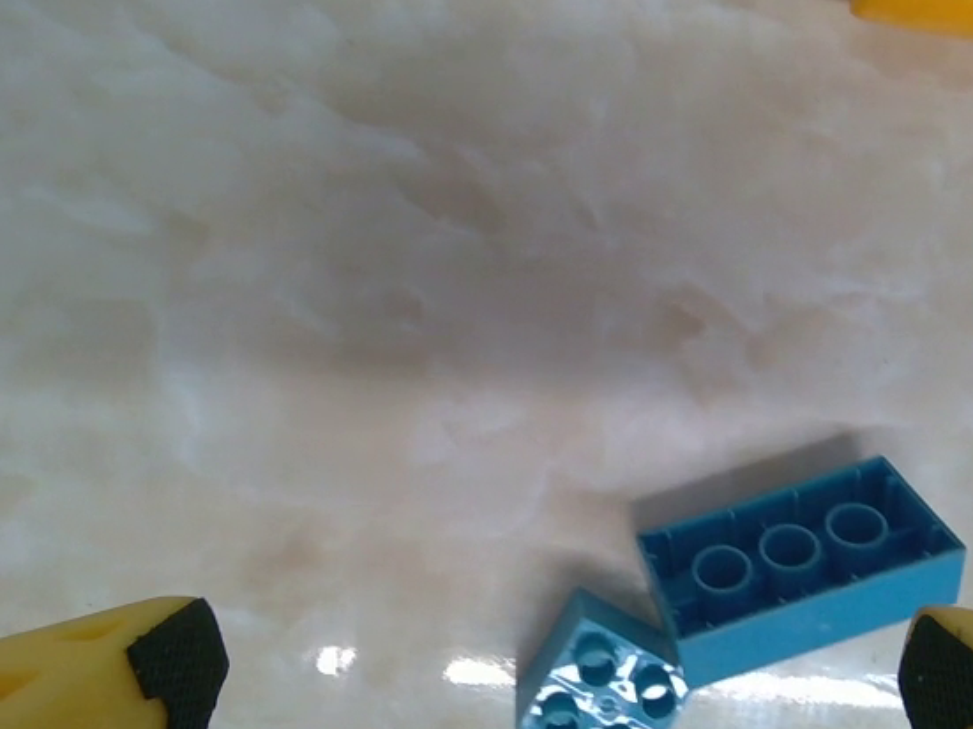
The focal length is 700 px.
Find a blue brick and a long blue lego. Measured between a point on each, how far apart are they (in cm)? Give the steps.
Blue brick: at (603, 691), depth ≈ 15.7 cm
Long blue lego: at (830, 558), depth ≈ 15.7 cm
Offset in the image plane ≈ 6.0 cm
Depth offset = 15.7 - 15.7 = 0.0 cm
Straight-line distance = √(offset in the image plane² + depth offset²) = √(6.0² + 0.0²) = 6.0 cm
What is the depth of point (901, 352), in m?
0.18
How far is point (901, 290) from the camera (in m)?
0.17
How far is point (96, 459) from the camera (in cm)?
16.9
